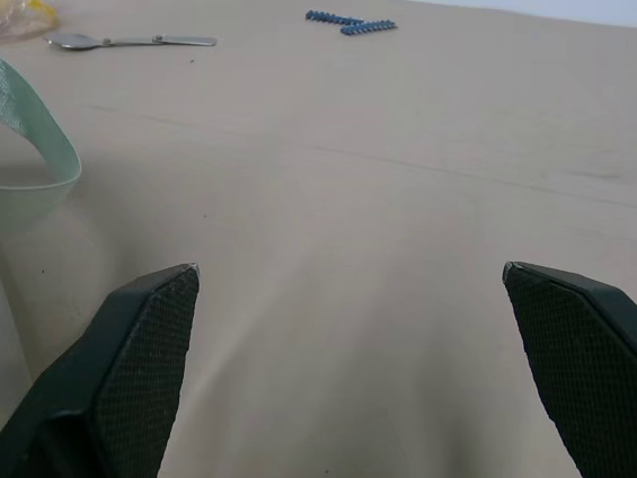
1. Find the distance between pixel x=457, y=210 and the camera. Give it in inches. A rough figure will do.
9
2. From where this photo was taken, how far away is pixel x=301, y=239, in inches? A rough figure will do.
8
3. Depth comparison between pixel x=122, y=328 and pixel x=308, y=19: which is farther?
pixel x=308, y=19
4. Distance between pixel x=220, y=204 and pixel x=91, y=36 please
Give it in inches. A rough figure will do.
11
